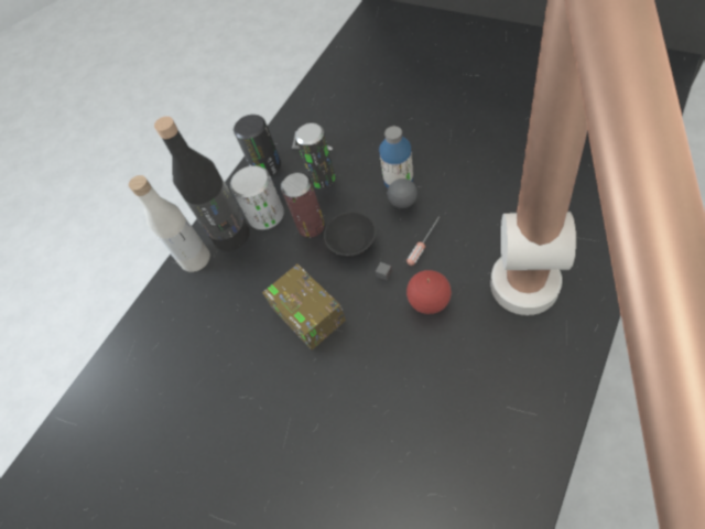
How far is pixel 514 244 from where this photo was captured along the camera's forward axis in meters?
0.76

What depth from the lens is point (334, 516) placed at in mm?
769

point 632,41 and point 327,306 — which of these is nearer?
point 632,41

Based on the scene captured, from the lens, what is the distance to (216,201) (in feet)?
3.03

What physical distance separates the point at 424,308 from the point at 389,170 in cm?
28.7

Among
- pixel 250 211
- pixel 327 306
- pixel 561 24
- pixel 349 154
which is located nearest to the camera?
pixel 561 24

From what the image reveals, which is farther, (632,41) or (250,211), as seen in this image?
(250,211)

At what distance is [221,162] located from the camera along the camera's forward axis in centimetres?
200.6

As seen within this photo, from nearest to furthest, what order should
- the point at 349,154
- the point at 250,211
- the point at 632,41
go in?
1. the point at 632,41
2. the point at 250,211
3. the point at 349,154

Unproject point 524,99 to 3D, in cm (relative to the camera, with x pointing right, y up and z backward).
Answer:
(36.4, 34.8, -113.1)

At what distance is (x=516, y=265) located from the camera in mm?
773

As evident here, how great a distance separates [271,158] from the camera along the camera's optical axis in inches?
42.79

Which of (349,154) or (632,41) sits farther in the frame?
(349,154)

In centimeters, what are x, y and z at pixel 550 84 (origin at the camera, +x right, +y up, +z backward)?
(21.0, 19.2, -56.9)

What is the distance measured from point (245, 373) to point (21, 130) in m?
1.99

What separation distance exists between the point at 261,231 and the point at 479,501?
61.3 centimetres

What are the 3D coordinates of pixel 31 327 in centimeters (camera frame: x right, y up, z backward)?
(-104.8, -20.7, -174.7)

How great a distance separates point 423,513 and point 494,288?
0.36 metres

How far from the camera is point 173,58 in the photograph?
2380 mm

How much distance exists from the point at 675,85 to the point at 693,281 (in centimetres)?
93.5

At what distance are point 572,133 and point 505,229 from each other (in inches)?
8.13

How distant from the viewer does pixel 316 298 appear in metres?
0.89

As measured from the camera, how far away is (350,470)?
799 millimetres
